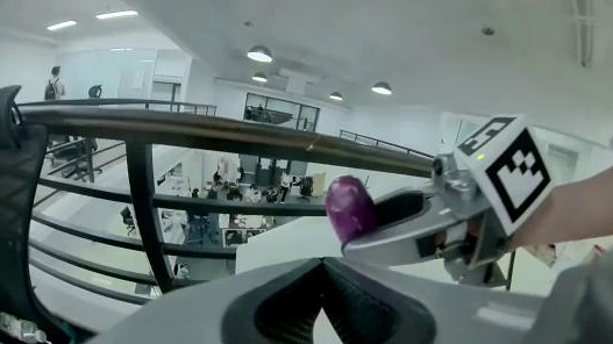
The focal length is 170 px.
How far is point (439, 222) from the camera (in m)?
0.118
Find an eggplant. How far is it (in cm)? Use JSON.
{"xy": [350, 208], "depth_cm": 15.6}
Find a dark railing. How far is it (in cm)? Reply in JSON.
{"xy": [241, 138], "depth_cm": 38.4}
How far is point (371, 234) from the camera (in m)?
0.146
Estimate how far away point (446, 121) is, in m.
4.455
